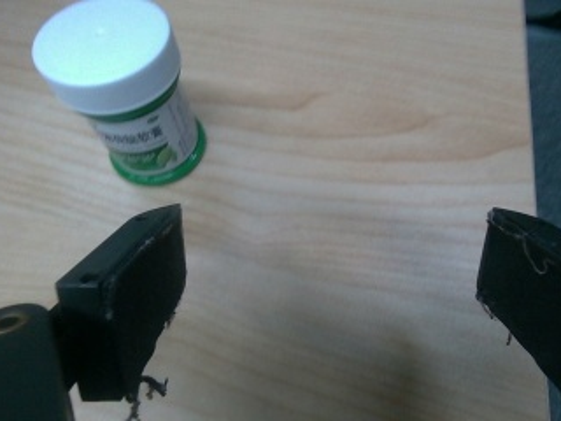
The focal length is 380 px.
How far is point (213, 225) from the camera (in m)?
0.14
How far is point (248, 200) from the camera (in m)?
0.15
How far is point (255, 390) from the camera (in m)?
0.12
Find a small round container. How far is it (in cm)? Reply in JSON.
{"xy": [104, 49], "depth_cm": 10.9}
